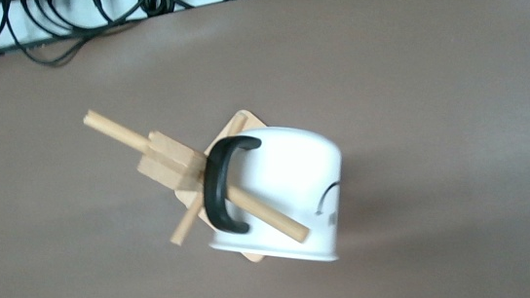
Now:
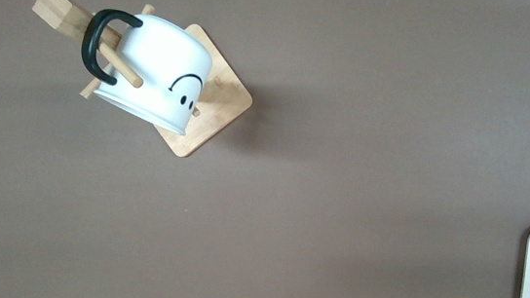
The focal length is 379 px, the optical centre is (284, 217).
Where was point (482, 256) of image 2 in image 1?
out of view
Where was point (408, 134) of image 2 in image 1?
[513, 177]
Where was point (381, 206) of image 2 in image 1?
[502, 265]
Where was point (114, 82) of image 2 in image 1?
[246, 229]
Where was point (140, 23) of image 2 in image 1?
[259, 142]
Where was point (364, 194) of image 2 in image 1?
[479, 255]
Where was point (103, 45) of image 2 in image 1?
[231, 189]
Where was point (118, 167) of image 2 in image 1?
[184, 290]
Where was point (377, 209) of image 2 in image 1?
[498, 270]
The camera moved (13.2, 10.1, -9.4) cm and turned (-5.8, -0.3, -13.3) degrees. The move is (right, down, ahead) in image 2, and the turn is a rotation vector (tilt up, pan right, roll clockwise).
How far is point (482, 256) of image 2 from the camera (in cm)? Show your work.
Same point in image 1: out of view, so can't triangulate
Depth ≈ 62.7 cm
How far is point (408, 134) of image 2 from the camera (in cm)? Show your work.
Same point in image 1: (513, 177)
Lens distortion: small
Without the rotation = (513, 177) rotated by (5.8, 0.3, 13.3) degrees = (525, 193)
Disparity in x = 525 − 408 = 117 px
Pixels from centre = 525 − 284 = 241 px
Depth = (focal length × move right − pixels from centre × move ahead) ÷ disparity = (379 × 13.2 − 241 × (-9.4)) ÷ 117 = (5002.8 − (-2265.4)) ÷ 117 = 7268.2 ÷ 117 = 62.1 cm
